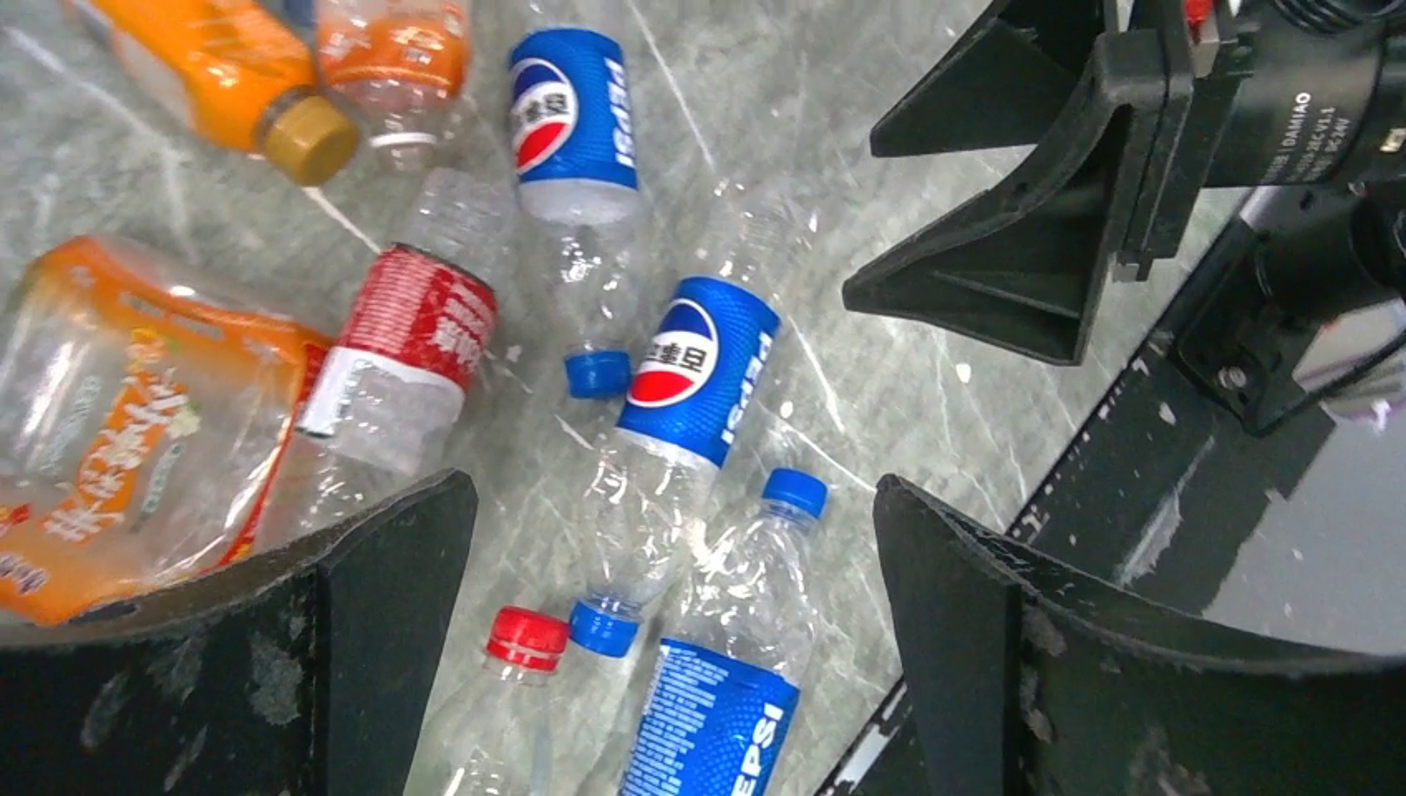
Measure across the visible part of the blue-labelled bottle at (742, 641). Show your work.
Real span ≈ 7.1 cm
Opposite edges: (671, 622), (809, 659)
Span in pixels = √((809 - 671)² + (659 - 622)²) = 143 px
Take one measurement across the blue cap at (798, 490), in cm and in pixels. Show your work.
Real span ≈ 2.8 cm
Opposite edges: (768, 480), (824, 500)
Span in pixels = √((824 - 768)² + (500 - 480)²) = 59 px
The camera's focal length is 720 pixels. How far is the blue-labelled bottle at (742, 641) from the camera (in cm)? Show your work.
Distance = focal length · real span / span in pixels = 720 · 7.1 / 143 = 35.7 cm
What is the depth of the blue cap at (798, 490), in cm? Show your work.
Distance = focal length · real span / span in pixels = 720 · 2.8 / 59 = 34.2 cm
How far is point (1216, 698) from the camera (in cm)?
5.0
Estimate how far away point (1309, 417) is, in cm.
43.3
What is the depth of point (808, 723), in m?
0.35
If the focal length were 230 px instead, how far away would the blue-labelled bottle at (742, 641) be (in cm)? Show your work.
Distance = focal length · real span / span in pixels = 230 · 7.1 / 143 = 11.4 cm
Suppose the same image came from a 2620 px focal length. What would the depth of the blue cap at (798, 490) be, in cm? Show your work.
Distance = focal length · real span / span in pixels = 2620 · 2.8 / 59 = 124.3 cm
